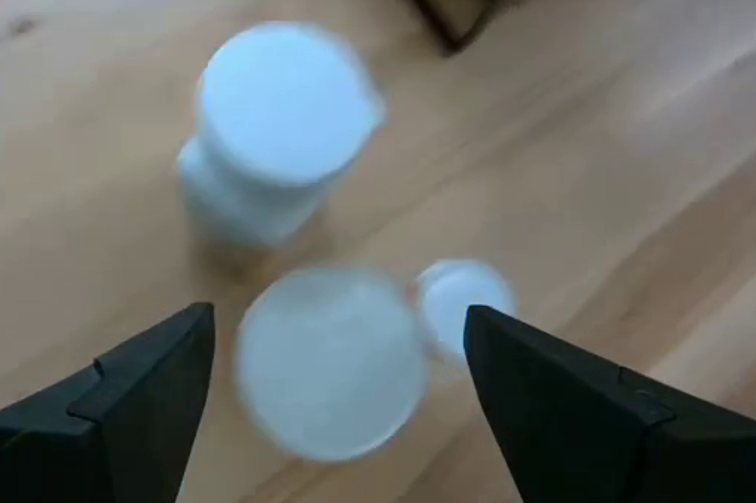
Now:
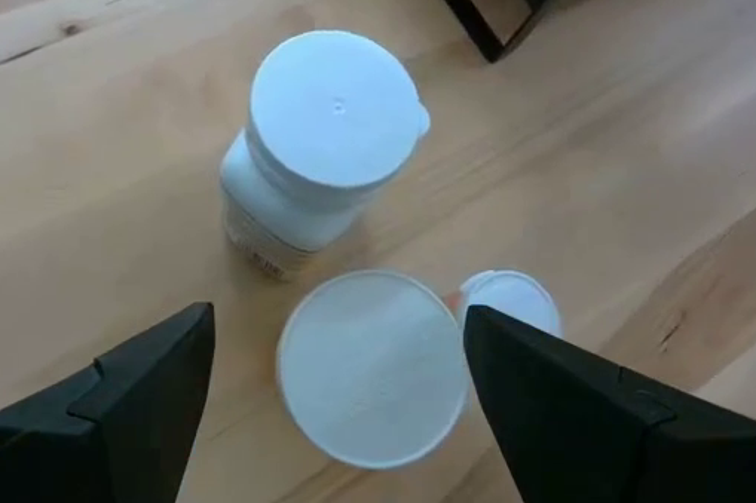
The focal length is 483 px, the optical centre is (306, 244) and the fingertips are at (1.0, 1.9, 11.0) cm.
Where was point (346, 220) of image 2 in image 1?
[300, 215]
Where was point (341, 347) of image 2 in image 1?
[297, 341]
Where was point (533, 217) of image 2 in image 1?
[492, 208]
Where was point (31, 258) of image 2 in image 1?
out of view
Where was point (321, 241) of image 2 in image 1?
[277, 236]
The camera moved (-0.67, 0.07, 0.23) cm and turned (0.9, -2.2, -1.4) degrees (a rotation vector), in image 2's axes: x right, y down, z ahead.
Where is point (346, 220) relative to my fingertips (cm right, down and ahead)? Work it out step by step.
Match in image 1: (300, 215)
Lens distortion: small
With the camera's turn undone = (300, 215) rotated by (-0.9, 2.2, 1.4) degrees = (319, 223)
Parallax in x = 319 - 346 = -27 px
Pixels from centre = 319 - 306 = 13 px
Depth = (focal length * move right - pixels from centre * move ahead) / parallax = (483 * (-0.67) - 13 * 0.23) / (-27) = (-323.61 - 2.99) / (-27) = -326.6 / (-27) = 12.1 cm
Right of the camera = (x - centre x) * depth / focal length = (346 - 306) * 12.1 / 483 = 1.0 cm
Down from the camera = (y - centre y) * depth / focal length = (220 - 244) * 12.1 / 483 = -0.6 cm
From the fingertips = (right, down, depth) - fingertips = (1.0, -0.6, 12.1) - (1.0, 1.9, 11.0) = (0.0, -2.5, 1.1) cm
Between the fingers? no
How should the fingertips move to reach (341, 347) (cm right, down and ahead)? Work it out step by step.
Match in image 1: (297, 341)
Lens distortion: small
With the camera's turn undone = (297, 341) rotated by (-0.9, 2.2, 1.4) degrees = (313, 349)
Parallax in x = 313 - 341 = -28 px
Pixels from centre = 313 - 306 = 7 px
Depth = (focal length * move right - pixels from centre * move ahead) / parallax = (483 * (-0.67) - 7 * 0.23) / (-28) = (-323.61 - 1.61) / (-28) = -325.22 / (-28) = 11.6 cm
Right of the camera = (x - centre x) * depth / focal length = (341 - 306) * 11.6 / 483 = 0.8 cm
Down from the camera = (y - centre y) * depth / focal length = (347 - 244) * 11.6 / 483 = 2.5 cm
From the fingertips = (right, down, depth) - fingertips = (0.8, 2.5, 11.6) - (1.0, 1.9, 11.0) = (-0.2, 0.6, 0.6) cm
Between the fingers? yes
